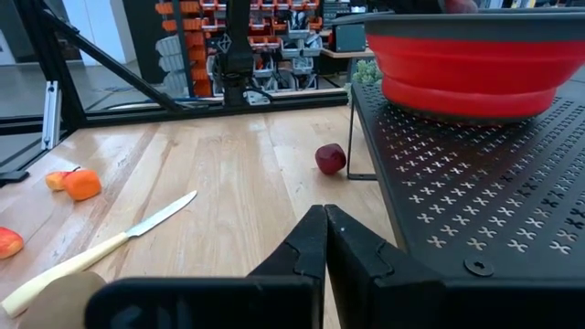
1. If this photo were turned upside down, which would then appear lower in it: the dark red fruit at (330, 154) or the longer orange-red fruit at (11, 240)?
the dark red fruit
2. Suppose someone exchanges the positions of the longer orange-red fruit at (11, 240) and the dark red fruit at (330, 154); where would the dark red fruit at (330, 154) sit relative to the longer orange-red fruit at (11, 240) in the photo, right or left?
left
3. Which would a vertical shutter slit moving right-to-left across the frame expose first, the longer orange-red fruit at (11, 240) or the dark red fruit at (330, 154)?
the dark red fruit
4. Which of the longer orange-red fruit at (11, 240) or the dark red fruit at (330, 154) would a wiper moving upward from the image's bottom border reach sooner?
the longer orange-red fruit
